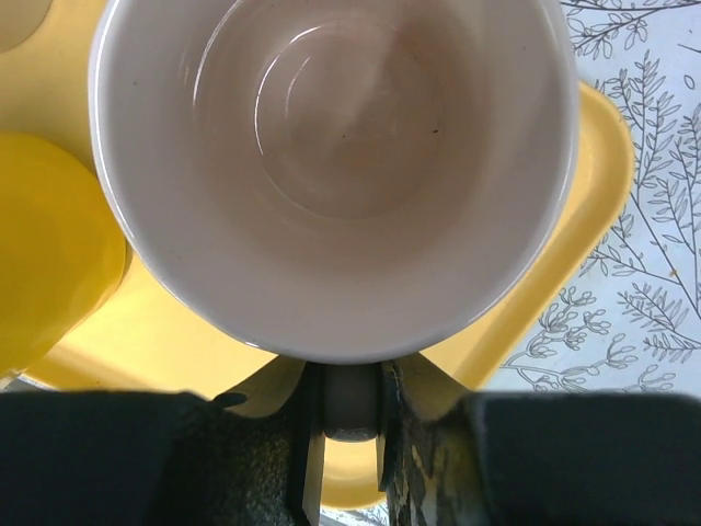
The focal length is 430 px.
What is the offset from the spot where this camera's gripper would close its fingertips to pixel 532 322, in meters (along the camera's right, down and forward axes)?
(0.073, 0.003, 0.023)

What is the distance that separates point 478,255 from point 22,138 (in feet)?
0.563

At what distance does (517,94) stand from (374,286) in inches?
1.98

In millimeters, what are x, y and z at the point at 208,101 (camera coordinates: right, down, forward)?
(-35, -40, 102)

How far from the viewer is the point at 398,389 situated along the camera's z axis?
8.3 centimetres

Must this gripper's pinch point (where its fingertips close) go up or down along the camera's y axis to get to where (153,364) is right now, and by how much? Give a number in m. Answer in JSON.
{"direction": "down", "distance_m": 0.028}

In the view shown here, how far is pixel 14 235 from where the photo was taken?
0.407ft

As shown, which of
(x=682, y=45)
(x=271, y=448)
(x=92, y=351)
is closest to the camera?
(x=271, y=448)

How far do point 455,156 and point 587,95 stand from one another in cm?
6.5

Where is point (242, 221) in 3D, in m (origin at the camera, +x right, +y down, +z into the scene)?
(-0.028, -0.012, 0.108)

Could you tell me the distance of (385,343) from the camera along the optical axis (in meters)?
0.088

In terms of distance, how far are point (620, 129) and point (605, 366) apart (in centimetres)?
10.7

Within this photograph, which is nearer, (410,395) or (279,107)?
(410,395)

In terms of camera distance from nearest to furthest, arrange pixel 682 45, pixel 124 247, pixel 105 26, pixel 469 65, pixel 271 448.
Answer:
pixel 271 448 → pixel 105 26 → pixel 469 65 → pixel 682 45 → pixel 124 247

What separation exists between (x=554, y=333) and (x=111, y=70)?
18.7 centimetres

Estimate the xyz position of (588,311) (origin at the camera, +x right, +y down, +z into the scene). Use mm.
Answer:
(102, 19, 185)

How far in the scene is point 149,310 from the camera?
0.196 metres

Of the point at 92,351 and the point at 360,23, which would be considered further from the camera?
the point at 92,351

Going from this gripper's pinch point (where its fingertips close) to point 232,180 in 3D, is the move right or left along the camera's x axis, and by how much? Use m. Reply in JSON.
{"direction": "left", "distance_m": 0.031}

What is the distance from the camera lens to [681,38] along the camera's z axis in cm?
14.6

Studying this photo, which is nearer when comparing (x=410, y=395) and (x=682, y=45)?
(x=410, y=395)

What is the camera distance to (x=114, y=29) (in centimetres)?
7.0

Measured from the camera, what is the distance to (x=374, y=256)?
11.0 cm

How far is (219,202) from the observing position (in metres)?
0.104

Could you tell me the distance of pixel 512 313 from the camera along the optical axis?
18.2 cm

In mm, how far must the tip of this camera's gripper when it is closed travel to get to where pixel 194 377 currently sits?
103

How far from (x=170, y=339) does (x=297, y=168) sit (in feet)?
0.372
